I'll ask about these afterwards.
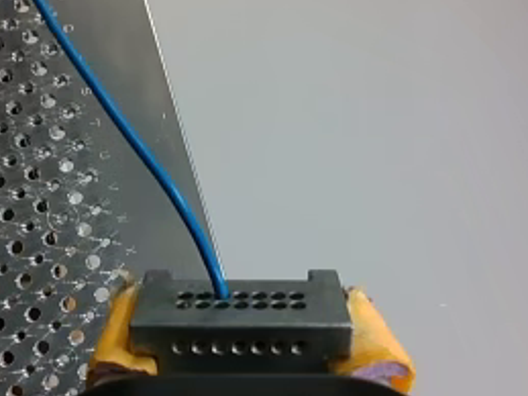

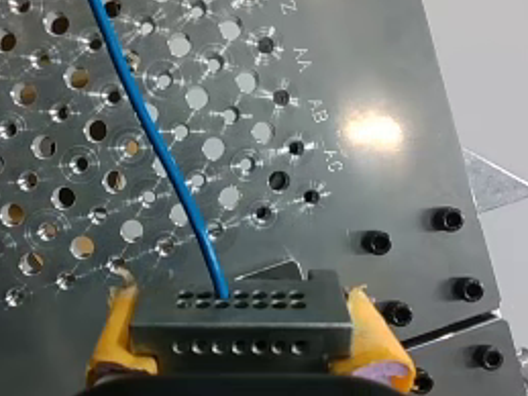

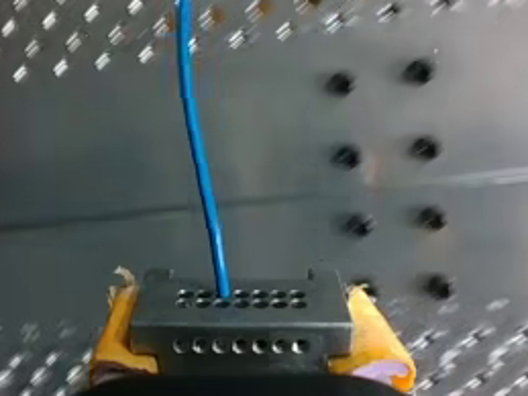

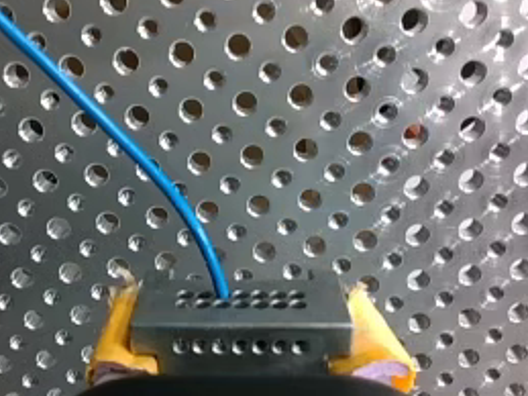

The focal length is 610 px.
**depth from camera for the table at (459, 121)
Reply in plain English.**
22.8 cm from the camera.

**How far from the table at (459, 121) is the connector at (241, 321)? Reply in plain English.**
Best guess: 14.8 cm.

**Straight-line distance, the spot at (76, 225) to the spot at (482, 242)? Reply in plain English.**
About 15.9 cm, straight-line.

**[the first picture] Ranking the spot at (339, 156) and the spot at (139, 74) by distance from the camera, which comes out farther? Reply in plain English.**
It would be the spot at (339, 156).

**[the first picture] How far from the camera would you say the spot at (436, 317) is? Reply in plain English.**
That's 43.7 cm.

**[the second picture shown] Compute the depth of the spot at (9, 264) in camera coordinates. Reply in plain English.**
Around 22.6 cm.

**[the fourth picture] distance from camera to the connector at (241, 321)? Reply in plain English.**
Around 11.1 cm.

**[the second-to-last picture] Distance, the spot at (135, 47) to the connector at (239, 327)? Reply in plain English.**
Straight line: 18.2 cm.

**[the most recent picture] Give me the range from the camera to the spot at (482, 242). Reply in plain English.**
It's 24.6 cm away.

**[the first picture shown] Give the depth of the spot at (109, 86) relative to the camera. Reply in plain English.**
Its depth is about 37.2 cm.

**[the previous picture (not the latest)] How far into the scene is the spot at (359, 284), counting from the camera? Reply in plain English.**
About 26.9 cm from the camera.

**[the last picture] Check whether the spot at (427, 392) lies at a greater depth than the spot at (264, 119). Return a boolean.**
True

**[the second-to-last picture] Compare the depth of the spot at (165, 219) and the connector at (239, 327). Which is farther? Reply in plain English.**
I'd go with the spot at (165, 219).

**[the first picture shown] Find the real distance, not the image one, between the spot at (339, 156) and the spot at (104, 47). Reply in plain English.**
It comes to 17.4 cm.

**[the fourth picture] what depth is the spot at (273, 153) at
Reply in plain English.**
23.0 cm from the camera.

